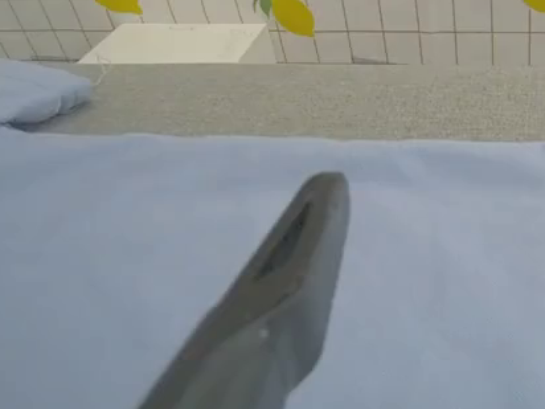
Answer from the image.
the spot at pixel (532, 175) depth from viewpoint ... 23.8 cm
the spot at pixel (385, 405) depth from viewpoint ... 18.1 cm
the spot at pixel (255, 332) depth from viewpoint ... 8.1 cm
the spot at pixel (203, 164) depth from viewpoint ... 29.0 cm
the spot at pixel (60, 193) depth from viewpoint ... 29.5 cm
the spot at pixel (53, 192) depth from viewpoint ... 29.8 cm
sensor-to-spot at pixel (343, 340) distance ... 20.1 cm
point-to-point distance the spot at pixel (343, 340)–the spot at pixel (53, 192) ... 15.1 cm
